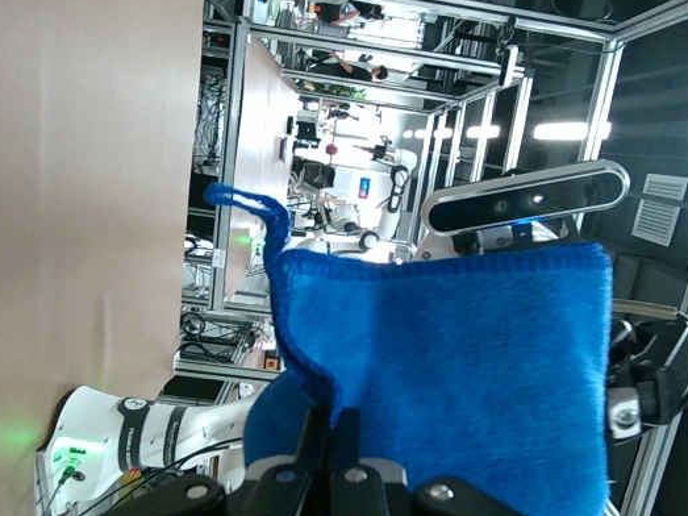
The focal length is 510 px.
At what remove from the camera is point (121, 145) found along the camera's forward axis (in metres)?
1.007

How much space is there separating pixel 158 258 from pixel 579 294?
1.269 meters

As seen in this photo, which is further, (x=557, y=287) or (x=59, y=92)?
(x=59, y=92)

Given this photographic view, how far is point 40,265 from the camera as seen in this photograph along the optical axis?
77.5 centimetres

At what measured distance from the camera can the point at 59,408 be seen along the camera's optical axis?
891mm

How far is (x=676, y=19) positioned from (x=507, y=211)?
4.009 ft

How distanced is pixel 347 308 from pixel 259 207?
0.053m

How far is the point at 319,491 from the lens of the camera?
13.1 cm

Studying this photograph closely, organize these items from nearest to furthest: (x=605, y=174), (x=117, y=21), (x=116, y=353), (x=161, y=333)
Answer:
(x=605, y=174), (x=117, y=21), (x=116, y=353), (x=161, y=333)

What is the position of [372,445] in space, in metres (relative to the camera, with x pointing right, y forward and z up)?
(0.009, 0.150, -0.056)

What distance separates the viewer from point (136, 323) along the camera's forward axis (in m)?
1.214

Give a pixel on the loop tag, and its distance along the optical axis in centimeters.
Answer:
(249, 200), 20.1 centimeters

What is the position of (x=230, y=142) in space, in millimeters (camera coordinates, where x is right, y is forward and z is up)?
(-453, 2076, 463)

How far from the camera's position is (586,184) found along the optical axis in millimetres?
266

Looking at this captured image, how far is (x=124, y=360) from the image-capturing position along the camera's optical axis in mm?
1166

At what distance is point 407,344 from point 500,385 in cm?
3.1

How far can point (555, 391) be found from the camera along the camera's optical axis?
0.504 feet

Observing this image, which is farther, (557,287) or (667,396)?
(667,396)
